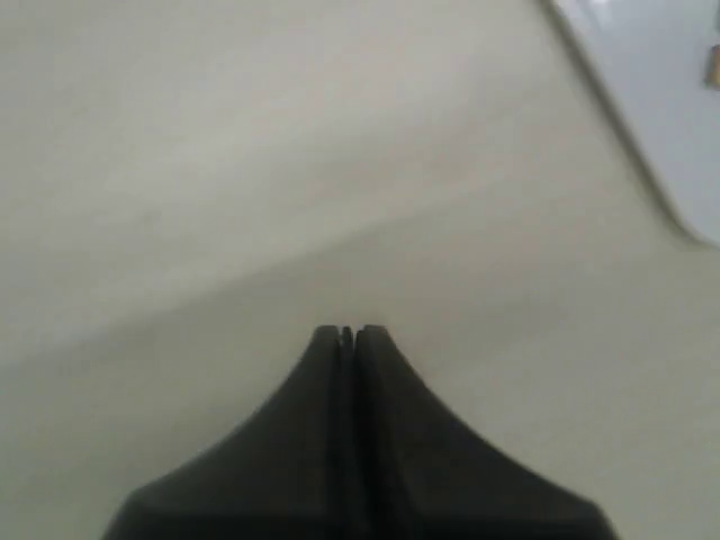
> Point (x=556, y=126) closer than 480 mm to the lens?
Yes.
> Point (x=284, y=252) and point (x=623, y=516): distance?
214 mm.
> Let me know the depth of point (x=284, y=252).
256 mm.
> Tell me how far it is between point (x=642, y=191) and point (x=32, y=371).
296 mm.
> Measure how far point (x=28, y=89) and point (x=556, y=126) are from each other.
233 mm.
